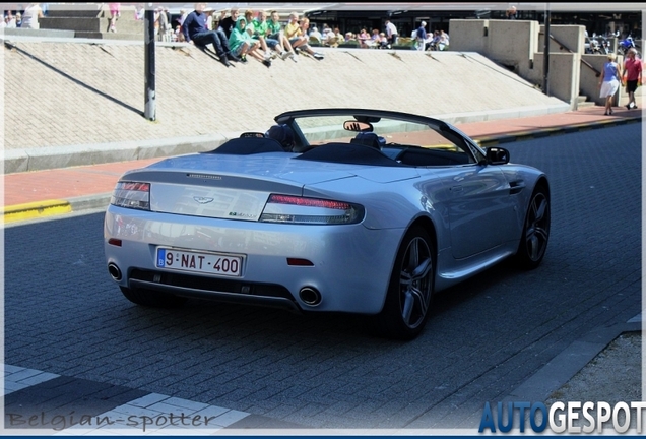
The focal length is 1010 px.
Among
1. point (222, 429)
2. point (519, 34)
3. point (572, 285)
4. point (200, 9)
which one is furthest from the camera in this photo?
point (519, 34)

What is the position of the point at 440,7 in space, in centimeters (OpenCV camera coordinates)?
(518, -934, 4466)

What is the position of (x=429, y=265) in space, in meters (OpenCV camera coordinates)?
(0.65, 0.28, 6.21)

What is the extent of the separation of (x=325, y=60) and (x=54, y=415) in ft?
76.5

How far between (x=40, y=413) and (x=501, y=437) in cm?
207

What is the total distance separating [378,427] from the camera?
4523mm

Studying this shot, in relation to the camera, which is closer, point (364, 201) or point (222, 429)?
point (222, 429)

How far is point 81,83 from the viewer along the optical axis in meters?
18.0

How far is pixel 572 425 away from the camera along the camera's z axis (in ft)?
15.1

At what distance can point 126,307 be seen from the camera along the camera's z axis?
6707 mm

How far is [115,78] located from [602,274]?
506 inches

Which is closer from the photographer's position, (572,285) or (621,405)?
(621,405)

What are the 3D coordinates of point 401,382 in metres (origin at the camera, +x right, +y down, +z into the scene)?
(0.41, 0.84, 5.24)

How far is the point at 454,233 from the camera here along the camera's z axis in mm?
6625

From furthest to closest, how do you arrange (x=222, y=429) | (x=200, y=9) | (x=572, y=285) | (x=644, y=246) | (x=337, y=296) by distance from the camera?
(x=200, y=9) > (x=644, y=246) > (x=572, y=285) > (x=337, y=296) > (x=222, y=429)

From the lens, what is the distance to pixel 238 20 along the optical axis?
23.0m

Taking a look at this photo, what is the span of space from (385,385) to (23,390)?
1.79 m

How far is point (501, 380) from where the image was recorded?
531 cm

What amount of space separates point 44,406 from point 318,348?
1745mm

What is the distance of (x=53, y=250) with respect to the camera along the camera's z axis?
8750 millimetres

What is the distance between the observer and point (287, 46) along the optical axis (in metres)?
25.9

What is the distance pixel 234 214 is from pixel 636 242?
542 cm

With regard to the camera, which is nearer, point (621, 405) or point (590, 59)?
point (621, 405)
